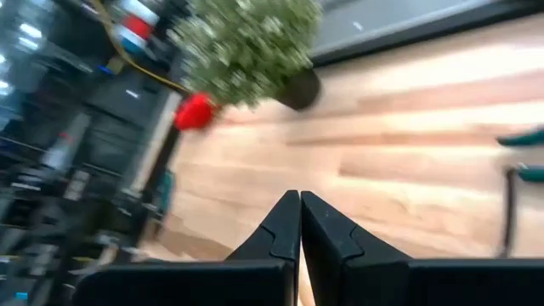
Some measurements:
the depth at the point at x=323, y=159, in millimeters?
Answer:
386 mm
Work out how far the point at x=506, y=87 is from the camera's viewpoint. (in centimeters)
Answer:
26.2 cm
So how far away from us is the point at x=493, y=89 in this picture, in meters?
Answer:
0.270 m
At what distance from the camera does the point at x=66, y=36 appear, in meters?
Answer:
3.000 m
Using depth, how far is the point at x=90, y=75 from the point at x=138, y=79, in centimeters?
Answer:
52.9 cm
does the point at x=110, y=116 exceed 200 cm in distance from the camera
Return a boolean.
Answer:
true
